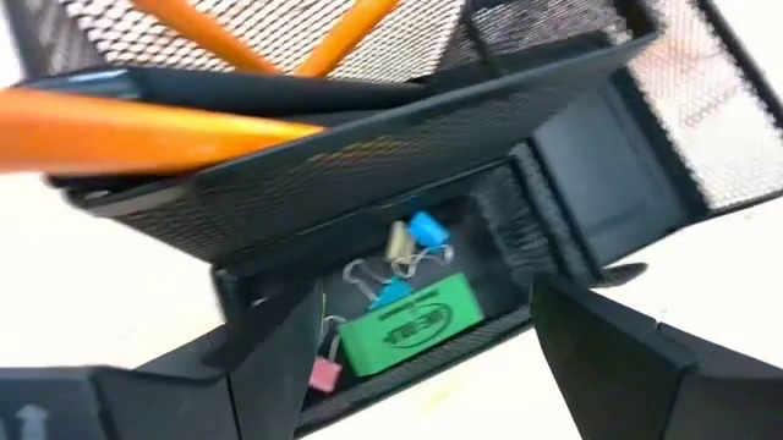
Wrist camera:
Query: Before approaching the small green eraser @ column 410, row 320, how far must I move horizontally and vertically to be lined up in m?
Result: Left: 0.004 m, then down: 0.025 m.
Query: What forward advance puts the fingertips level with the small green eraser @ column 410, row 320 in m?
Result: ~0.024 m.
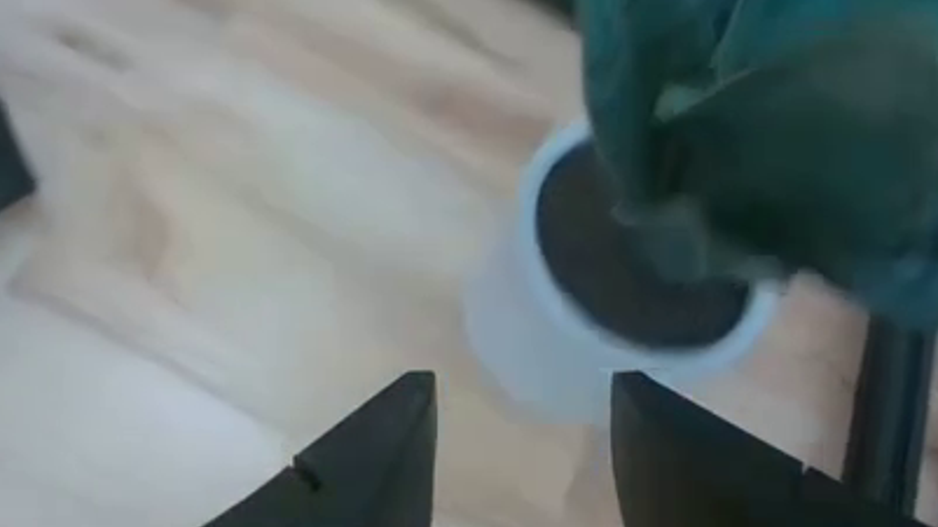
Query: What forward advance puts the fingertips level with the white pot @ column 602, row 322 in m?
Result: ~0.121 m.
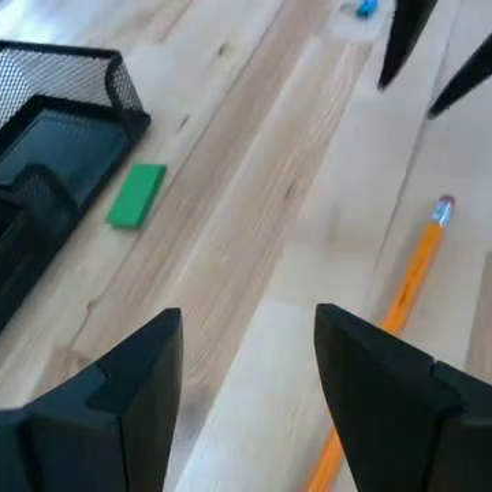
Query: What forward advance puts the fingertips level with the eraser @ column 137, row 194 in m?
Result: ~0.151 m.
